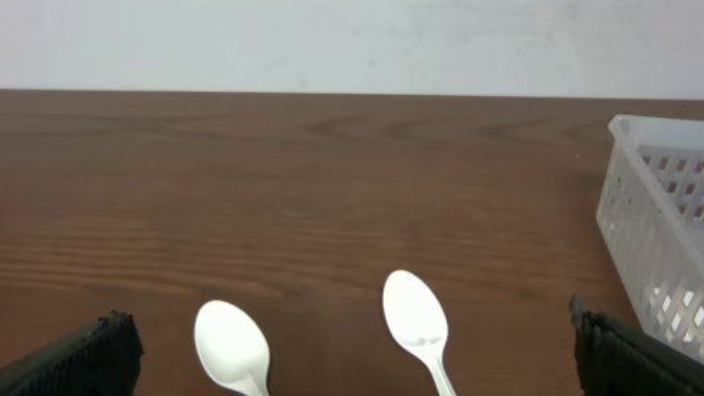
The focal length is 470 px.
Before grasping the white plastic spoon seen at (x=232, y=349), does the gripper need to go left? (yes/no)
Yes.
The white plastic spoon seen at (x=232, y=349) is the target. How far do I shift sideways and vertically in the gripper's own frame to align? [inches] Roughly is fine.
3 inches left, 6 inches down.
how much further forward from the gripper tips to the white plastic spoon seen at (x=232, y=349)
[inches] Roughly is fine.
Roughly 5 inches.
